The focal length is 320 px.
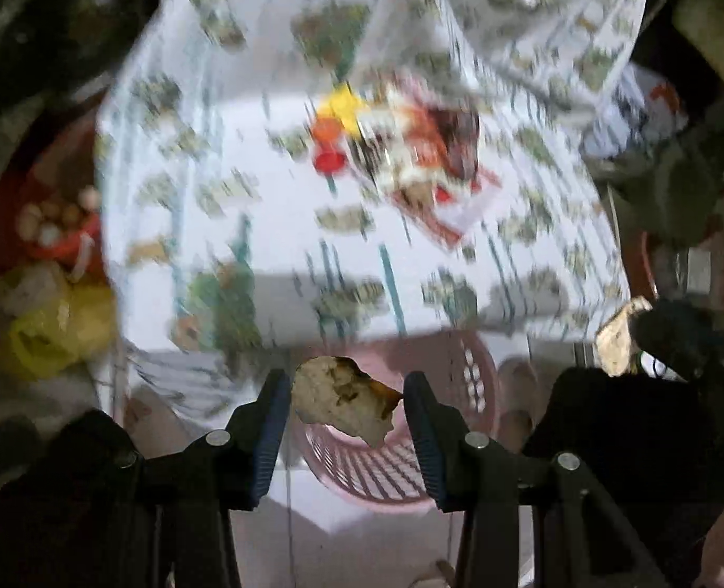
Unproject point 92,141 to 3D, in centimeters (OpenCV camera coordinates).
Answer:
(-37.8, -21.9, 29.8)

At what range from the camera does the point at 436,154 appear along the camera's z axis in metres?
0.265

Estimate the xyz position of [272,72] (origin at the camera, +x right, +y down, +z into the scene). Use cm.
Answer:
(-7.9, -20.5, 23.8)

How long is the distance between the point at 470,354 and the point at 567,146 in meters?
0.344

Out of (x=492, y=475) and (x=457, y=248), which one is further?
(x=457, y=248)

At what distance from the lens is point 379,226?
254mm

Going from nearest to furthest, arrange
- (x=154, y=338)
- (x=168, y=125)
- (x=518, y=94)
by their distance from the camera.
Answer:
1. (x=154, y=338)
2. (x=168, y=125)
3. (x=518, y=94)

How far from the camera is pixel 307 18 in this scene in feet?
0.618

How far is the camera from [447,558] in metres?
0.468

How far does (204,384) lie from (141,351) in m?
0.132

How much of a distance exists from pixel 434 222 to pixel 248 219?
152mm

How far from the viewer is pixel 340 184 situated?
260 mm

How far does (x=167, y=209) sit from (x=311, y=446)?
0.868 ft

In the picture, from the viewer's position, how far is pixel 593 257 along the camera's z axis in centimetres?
30.9

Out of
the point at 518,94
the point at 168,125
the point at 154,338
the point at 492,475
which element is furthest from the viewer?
the point at 518,94

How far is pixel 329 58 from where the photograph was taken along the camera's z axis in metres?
0.242

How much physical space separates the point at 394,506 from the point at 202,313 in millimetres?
274

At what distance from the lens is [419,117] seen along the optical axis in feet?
0.781

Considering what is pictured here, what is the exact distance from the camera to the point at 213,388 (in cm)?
32.7

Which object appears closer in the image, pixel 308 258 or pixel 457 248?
pixel 308 258

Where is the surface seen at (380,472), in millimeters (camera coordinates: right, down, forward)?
(28, 248, 401)

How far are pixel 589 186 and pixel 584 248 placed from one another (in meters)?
0.129

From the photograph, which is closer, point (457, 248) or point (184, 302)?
point (184, 302)
